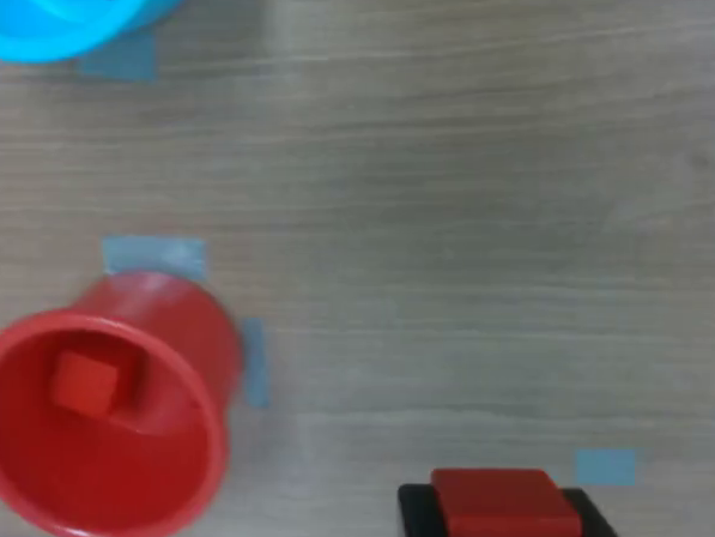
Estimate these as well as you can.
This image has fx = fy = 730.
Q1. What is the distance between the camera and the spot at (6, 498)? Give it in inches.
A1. Roughly 10.7 inches.

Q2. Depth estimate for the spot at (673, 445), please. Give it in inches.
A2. Roughly 13.1 inches.

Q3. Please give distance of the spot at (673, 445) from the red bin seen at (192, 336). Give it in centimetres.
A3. Roughly 21.9 centimetres.

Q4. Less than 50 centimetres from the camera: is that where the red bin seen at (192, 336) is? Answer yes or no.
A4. Yes.

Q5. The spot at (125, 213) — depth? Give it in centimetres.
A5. Roughly 31.1 centimetres.

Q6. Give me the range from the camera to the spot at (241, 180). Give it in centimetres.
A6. Roughly 30.4 centimetres.

